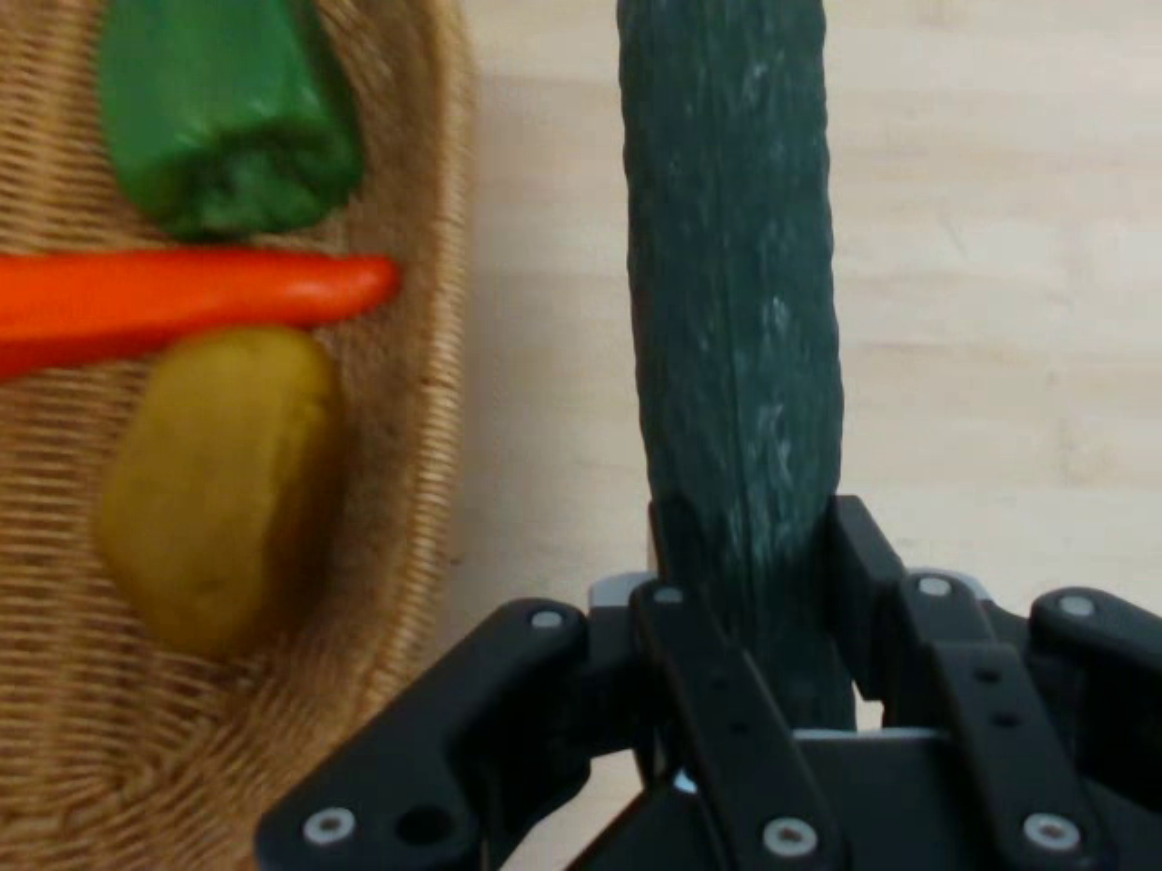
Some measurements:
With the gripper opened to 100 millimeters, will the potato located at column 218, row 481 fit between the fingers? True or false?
true

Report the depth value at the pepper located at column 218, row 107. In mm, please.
approx. 300 millimeters

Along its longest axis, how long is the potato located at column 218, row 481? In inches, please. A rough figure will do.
approx. 4 inches

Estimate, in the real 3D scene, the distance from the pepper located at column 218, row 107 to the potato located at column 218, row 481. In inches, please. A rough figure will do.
approx. 4 inches

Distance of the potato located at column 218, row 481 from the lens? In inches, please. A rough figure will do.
approx. 11 inches

